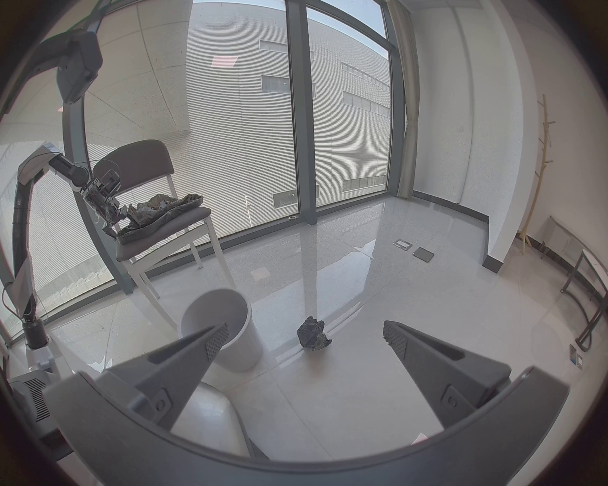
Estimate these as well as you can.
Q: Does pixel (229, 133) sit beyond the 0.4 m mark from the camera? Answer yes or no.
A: yes
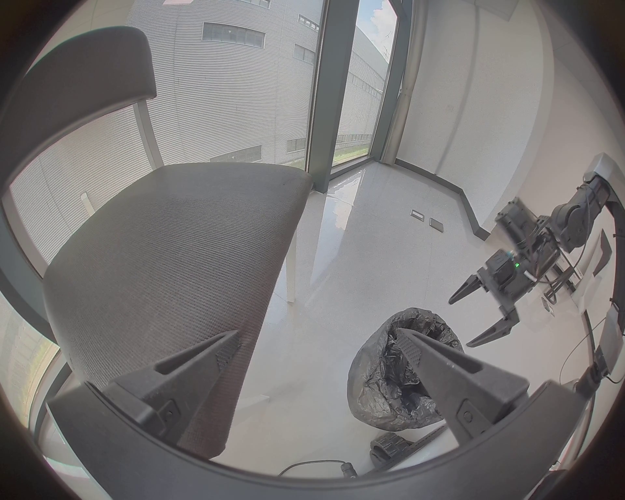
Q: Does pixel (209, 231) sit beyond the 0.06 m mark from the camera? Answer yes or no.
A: yes
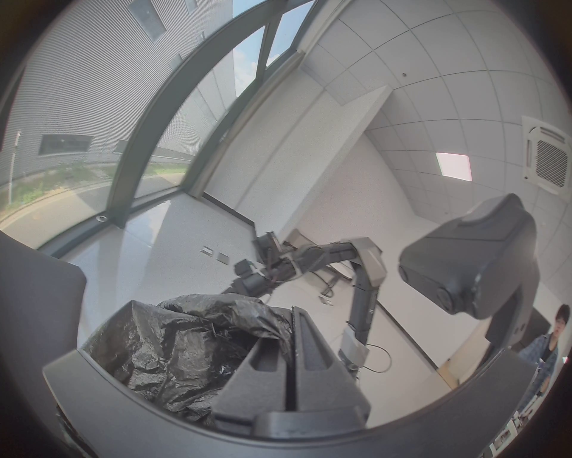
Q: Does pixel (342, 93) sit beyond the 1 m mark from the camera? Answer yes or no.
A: yes
